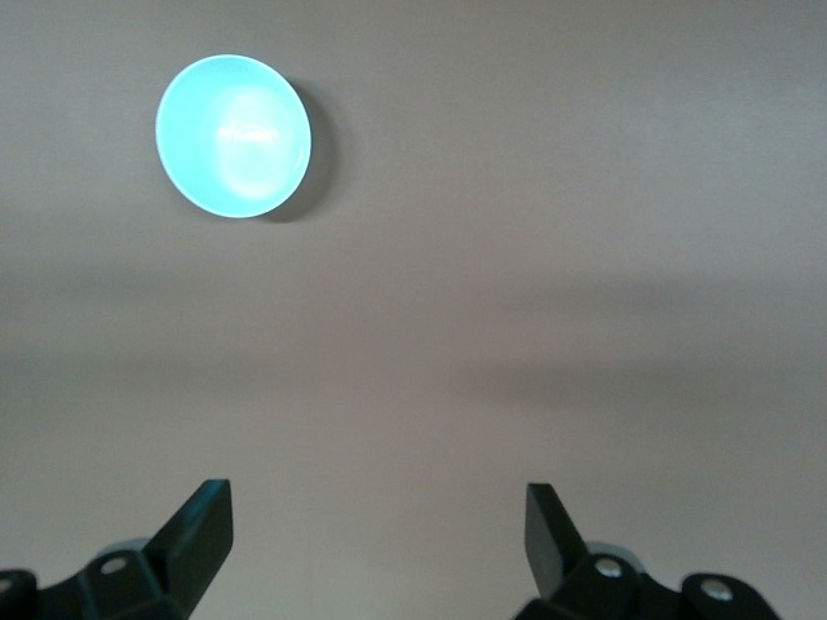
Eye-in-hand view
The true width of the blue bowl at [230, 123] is 11.7cm.
